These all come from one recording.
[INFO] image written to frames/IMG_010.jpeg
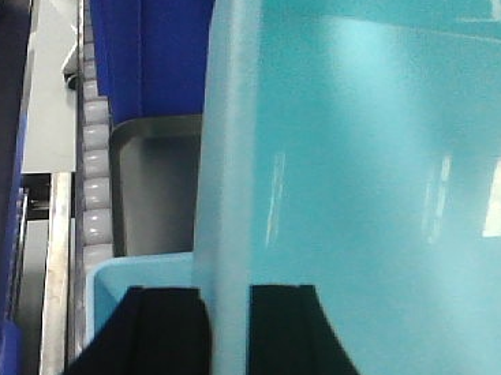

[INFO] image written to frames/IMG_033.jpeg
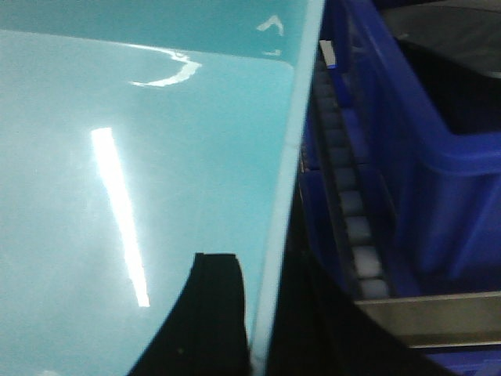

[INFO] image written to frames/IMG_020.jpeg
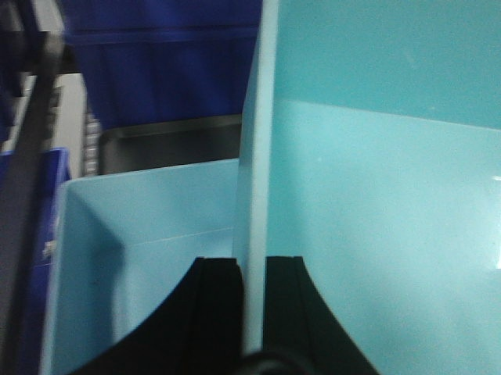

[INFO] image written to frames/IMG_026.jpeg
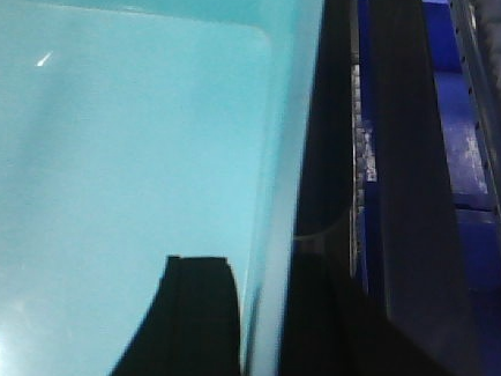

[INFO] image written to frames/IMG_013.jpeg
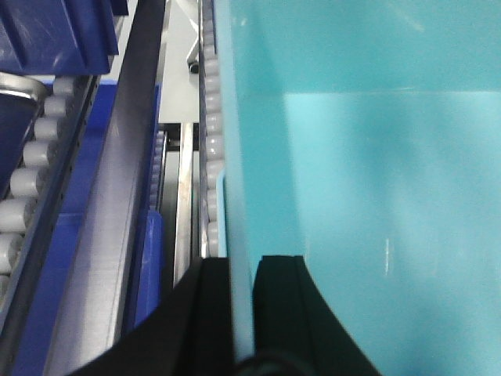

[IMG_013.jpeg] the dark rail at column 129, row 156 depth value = 14.2 inches
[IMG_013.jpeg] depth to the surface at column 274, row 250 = 8.2 inches
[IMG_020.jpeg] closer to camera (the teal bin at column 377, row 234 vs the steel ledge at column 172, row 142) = the teal bin
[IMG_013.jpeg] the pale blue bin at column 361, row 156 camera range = 8.4 inches
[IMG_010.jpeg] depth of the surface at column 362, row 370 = 8.8 inches
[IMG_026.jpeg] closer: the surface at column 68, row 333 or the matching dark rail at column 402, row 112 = the surface at column 68, row 333
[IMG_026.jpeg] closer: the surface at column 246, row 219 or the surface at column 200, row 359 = the surface at column 200, row 359
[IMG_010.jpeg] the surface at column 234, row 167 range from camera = 4.5 inches
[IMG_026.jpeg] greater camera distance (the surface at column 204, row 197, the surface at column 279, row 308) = the surface at column 204, row 197
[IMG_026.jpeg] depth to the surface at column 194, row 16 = 9.2 inches
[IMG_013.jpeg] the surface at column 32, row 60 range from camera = 17.2 inches
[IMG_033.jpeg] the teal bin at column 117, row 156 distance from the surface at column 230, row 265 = 5.0 inches
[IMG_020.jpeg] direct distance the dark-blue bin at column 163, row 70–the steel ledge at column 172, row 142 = 4.6 inches
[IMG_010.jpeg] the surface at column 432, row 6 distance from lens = 9.5 inches
